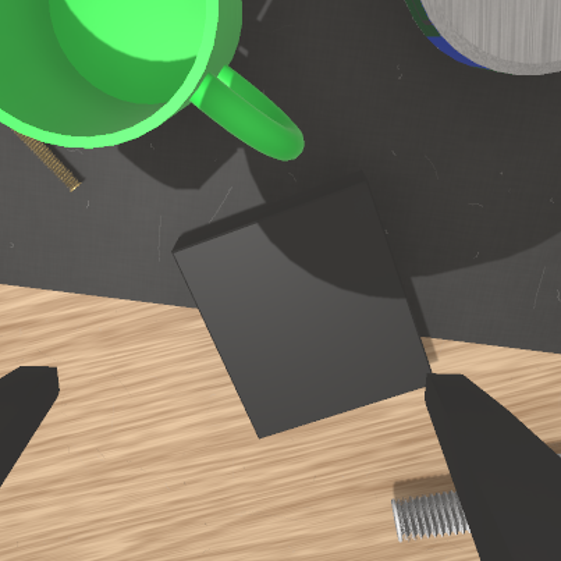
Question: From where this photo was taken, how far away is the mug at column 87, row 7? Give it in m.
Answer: 0.224 meters.

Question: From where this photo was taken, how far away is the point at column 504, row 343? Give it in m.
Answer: 0.279 meters.

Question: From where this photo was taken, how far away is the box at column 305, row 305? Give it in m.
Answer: 0.250 meters.

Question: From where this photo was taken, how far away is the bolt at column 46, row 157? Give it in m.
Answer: 0.241 meters.

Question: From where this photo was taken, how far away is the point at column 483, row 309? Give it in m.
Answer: 0.272 meters.

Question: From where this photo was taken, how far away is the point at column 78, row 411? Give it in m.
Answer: 0.295 meters.

